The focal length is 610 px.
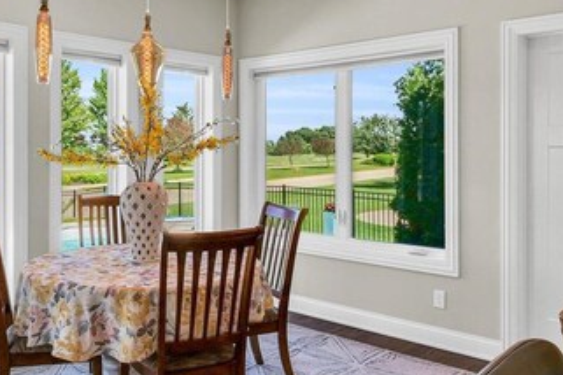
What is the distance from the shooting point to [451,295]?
4.24 metres

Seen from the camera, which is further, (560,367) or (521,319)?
(521,319)

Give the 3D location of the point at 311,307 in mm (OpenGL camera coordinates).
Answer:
(216, -939, -4933)

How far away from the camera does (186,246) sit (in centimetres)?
235

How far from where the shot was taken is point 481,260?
13.5 ft

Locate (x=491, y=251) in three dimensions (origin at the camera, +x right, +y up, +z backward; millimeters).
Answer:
(1304, -393, -4067)

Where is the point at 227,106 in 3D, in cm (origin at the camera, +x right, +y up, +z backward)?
(-48, 71, -521)

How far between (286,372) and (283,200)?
2.12 metres

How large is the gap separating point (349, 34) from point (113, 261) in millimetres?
2597

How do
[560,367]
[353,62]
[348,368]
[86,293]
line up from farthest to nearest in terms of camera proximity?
[353,62], [348,368], [86,293], [560,367]

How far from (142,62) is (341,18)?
2.30 m

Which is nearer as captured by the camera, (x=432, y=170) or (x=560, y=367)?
(x=560, y=367)

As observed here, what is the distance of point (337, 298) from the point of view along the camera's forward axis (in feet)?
15.8

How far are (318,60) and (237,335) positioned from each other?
275 centimetres

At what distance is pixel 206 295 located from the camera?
2.51m

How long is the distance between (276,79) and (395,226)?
1.61 meters

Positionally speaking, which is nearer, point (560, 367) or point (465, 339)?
point (560, 367)

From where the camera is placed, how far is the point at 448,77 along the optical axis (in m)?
4.17

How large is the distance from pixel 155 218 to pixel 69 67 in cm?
171

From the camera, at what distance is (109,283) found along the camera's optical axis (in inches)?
102

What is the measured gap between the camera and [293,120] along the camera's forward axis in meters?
5.20

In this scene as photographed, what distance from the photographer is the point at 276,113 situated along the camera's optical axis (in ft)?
17.3

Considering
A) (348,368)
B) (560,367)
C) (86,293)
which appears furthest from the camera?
(348,368)
